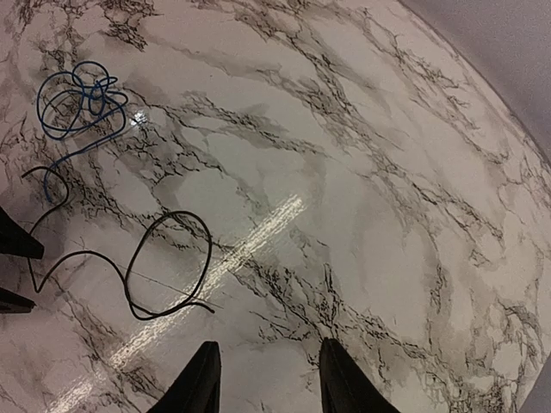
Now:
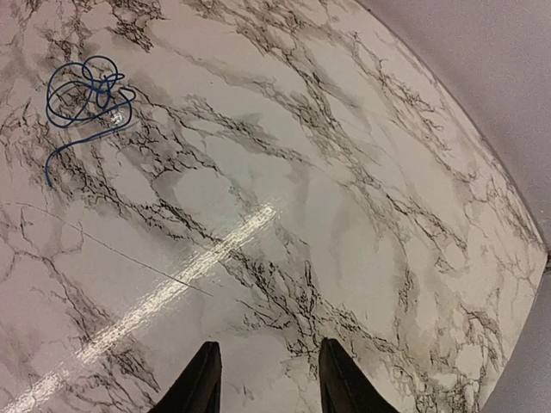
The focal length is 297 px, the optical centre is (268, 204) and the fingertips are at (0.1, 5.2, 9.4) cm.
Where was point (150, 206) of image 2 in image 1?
[151, 215]
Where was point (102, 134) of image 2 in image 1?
[99, 142]
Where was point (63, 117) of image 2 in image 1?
[58, 129]
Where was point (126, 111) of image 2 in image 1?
[120, 116]
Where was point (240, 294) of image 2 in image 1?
[254, 305]
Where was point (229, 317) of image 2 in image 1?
[243, 331]
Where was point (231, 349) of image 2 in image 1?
[246, 365]
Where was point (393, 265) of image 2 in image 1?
[423, 262]
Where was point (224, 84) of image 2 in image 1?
[225, 76]
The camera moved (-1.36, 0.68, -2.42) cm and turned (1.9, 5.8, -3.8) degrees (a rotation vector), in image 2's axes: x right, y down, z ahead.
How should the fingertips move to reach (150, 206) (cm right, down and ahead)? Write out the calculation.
Same point in image 1: (151, 215)
Lens distortion: small
With the camera's turn undone = (151, 215) rotated by (-1.9, -5.8, 3.8) degrees = (114, 216)
Shift in x = 114 - 150 = -36 px
Pixels from centre = 114 - 268 = -154 px
Depth = (focal length × move right - pixels from centre × move ahead) / shift = (297 × (-1.36) - (-154) × (-2.42)) / (-36) = (-403.92 - 372.68) / (-36) = -776.6 / (-36) = 21.6 cm
Right of the camera ≈ -9.1 cm
Down from the camera ≈ 0.1 cm
From the fingertips = (right, down, depth) - fingertips = (-9.1, 0.1, 21.6) - (0.1, 5.2, 9.4) = (-9.2, -5.1, 12.2) cm
Is that point where the fingertips would close? no
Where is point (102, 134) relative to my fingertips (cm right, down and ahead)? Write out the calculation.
Same point in image 1: (99, 142)
Lens distortion: large, but it mostly cancels out here
With the camera's turn undone = (99, 142) rotated by (-1.9, -5.8, 3.8) degrees = (63, 136)
Shift in x = 63 - 102 = -39 px
Pixels from centre = 63 - 268 = -205 px
Depth = (focal length × move right - pixels from centre × move ahead) / shift = (297 × (-1.36) - (-205) × (-2.42)) / (-39) = (-403.92 - 496.1) / (-39) = -900.02 / (-39) = 23.1 cm
Right of the camera ≈ -14.7 cm
Down from the camera ≈ -6.2 cm
From the fingertips = (right, down, depth) - fingertips = (-14.7, -6.2, 23.1) - (0.1, 5.2, 9.4) = (-14.8, -11.4, 13.7) cm
Is that point where the fingertips would close? no
